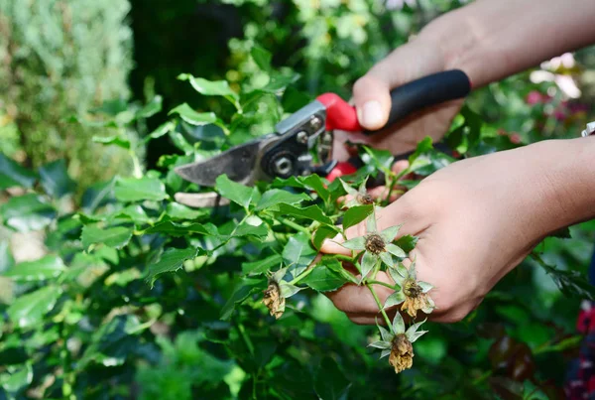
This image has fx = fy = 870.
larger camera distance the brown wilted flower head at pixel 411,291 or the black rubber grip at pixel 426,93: The black rubber grip.
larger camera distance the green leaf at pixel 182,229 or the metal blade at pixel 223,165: The metal blade.
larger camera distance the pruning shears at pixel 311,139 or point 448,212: The pruning shears at pixel 311,139.
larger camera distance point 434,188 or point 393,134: Point 393,134.
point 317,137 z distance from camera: 57 cm.
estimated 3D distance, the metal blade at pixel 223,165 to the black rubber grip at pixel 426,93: 15 cm.
